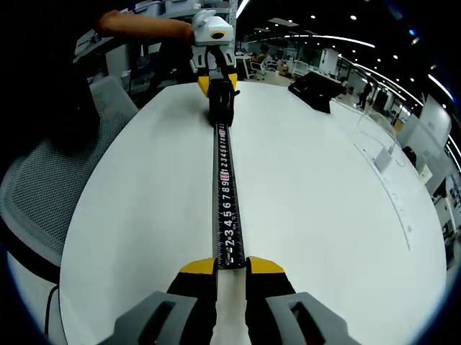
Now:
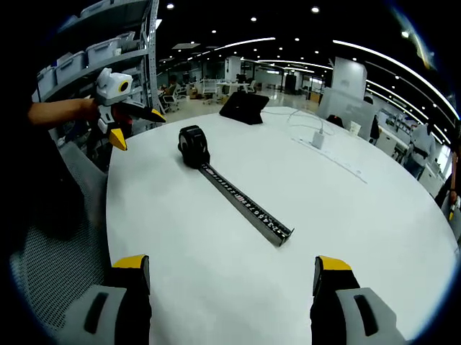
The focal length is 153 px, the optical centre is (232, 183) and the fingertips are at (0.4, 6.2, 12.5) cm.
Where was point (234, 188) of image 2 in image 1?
[230, 162]
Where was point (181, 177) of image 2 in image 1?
[193, 130]
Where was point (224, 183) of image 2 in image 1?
[224, 151]
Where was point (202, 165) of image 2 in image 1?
[220, 124]
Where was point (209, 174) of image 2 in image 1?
[219, 135]
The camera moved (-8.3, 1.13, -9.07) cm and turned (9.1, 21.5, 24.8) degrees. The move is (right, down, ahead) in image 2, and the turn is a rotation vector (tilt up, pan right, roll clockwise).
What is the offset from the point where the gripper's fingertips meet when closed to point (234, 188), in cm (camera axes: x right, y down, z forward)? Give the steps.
In image 1: (230, 162)
Lens distortion: small
With the camera's turn undone = (230, 162) rotated by (-9.1, -21.5, -24.8) degrees = (167, 201)
Parallax in x = 167 − 234 = -67 px
Pixels from centre = 167 − 232 = -65 px
Depth = (focal length × move right − pixels from centre × move ahead) ÷ parallax = (153 × (-8.3) − (-65) × (-9.07)) ÷ (-67) = (-1269.9 − 589.55) ÷ (-67) = -1859.45 ÷ (-67) = 27.8 cm
Right of the camera = (x − centre x) × depth ÷ focal length = (234 − 232) × 27.8 ÷ 153 = 0.4 cm
Down from the camera = (y − centre y) × depth ÷ focal length = (188 − 183) × 27.8 ÷ 153 = 0.9 cm
From the fingertips = (right, down, depth) − fingertips = (0.4, 0.9, 27.8) − (0.4, 6.2, 12.5) = (0.0, -5.3, 15.3) cm
Between the fingers? no
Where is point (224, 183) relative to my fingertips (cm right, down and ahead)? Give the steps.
In image 1: (224, 151)
Lens distortion: small
With the camera's turn undone = (224, 151) rotated by (-9.1, -21.5, -24.8) degrees = (156, 193)
Parallax in x = 156 − 224 = -68 px
Pixels from centre = 156 − 232 = -76 px
Depth = (focal length × move right − pixels from centre × move ahead) ÷ parallax = (153 × (-8.3) − (-76) × (-9.07)) ÷ (-68) = (-1269.9 − 689.32) ÷ (-68) = -1959.22 ÷ (-68) = 28.8 cm
Right of the camera = (x − centre x) × depth ÷ focal length = (224 − 232) × 28.8 ÷ 153 = -1.5 cm
Down from the camera = (y − centre y) × depth ÷ focal length = (183 − 183) × 28.8 ÷ 153 = 0.0 cm
From the fingertips = (right, down, depth) − fingertips = (-1.5, 0.0, 28.8) − (0.4, 6.2, 12.5) = (-1.9, -6.2, 16.3) cm
Between the fingers? no
